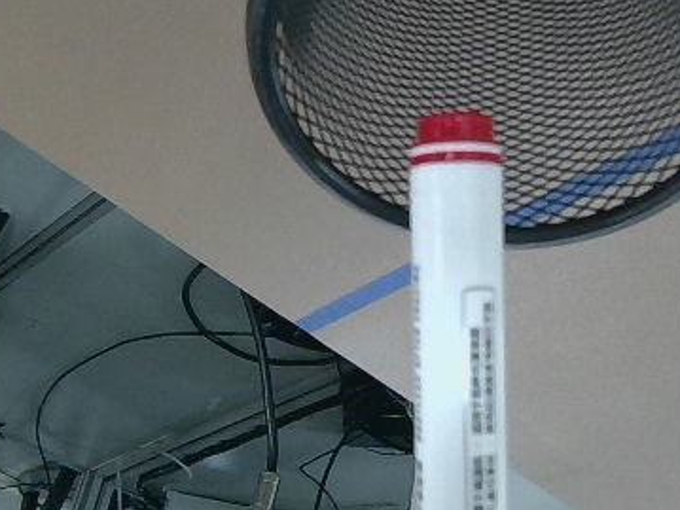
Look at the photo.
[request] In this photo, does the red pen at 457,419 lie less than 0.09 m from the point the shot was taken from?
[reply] No.
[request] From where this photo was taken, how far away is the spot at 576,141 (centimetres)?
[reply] Approximately 18.5 cm.
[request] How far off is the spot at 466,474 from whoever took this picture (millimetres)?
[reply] About 125 mm.
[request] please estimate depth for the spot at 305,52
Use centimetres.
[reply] Looks like 17.3 cm.
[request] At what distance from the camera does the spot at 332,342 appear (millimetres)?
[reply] Looks like 414 mm.
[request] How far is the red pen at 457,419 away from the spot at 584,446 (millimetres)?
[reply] 372 mm or so.
